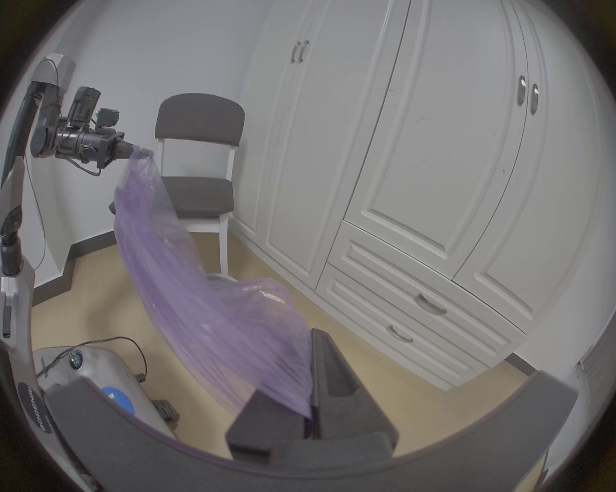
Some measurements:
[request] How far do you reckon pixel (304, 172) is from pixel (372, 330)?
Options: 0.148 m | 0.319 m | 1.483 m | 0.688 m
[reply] 0.688 m
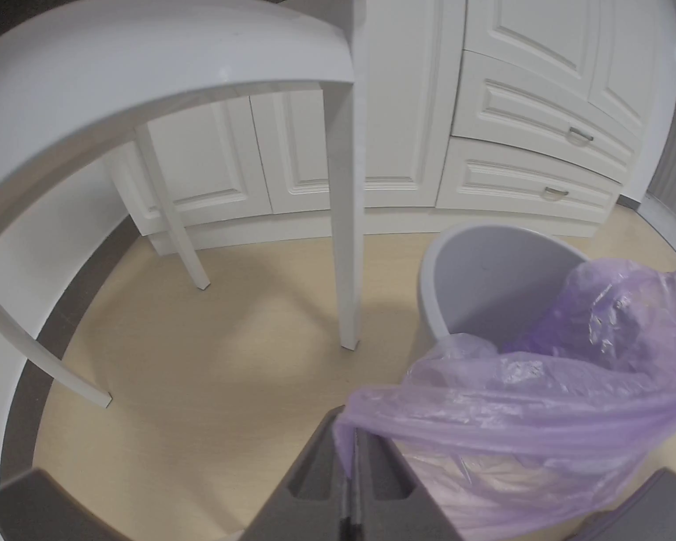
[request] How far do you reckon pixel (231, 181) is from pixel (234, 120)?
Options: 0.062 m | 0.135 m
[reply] 0.135 m
